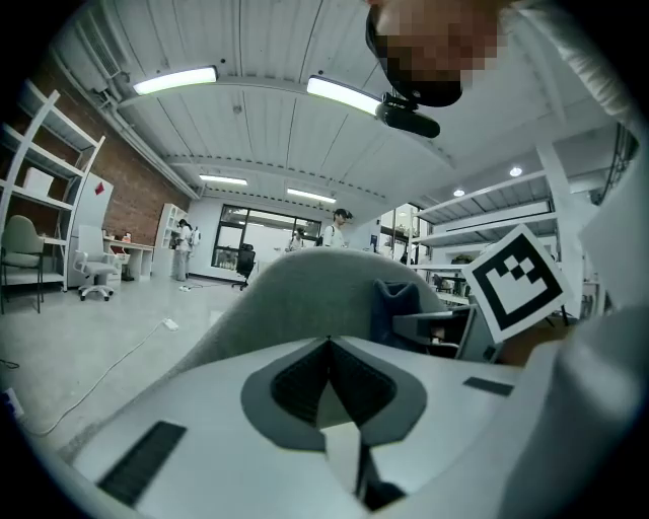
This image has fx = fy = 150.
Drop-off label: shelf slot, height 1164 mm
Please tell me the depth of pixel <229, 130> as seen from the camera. 1.90 m.
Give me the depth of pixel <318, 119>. 1.75 m.
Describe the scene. A wide-angle view of a large indoor room with a pale ceiling, strip lights and a brick wall on the left. Shelves and chairs stand around the room, and several people are in the background. A gripper is in the foreground, with a black-and-white square marker to the right and a person's blurred face at the top.
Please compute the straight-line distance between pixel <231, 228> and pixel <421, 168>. 5.25 m.
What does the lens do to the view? Fisheye distortion with dark corners
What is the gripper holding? Nothing that can be clearly seen
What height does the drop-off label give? The label gives a height of 1164 mm.
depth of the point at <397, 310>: 0.19 m.
